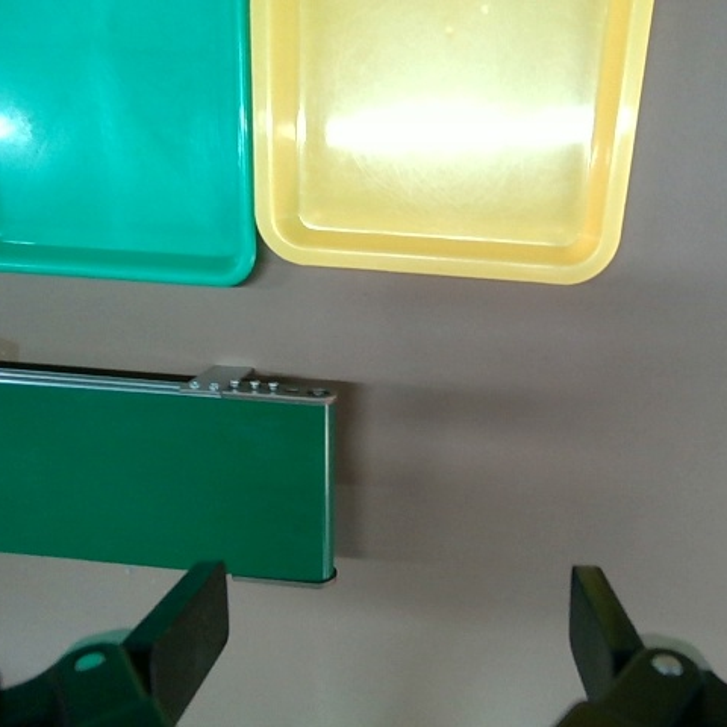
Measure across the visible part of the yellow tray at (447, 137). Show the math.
Actual size ≈ 26.3 cm
Edge pixels: (255, 141), (632, 141)
Apparent size = 632 - 255 = 377 px
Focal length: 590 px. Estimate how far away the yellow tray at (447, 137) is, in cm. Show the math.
Depth = focal length * actual size / apparent size = 590 * 26.3 / 377 = 41.2 cm
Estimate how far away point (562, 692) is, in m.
0.56
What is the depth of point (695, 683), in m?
0.10
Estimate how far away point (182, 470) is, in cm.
44.4
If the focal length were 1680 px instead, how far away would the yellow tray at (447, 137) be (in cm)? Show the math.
Depth = focal length * actual size / apparent size = 1680 * 26.3 / 377 = 117.2 cm
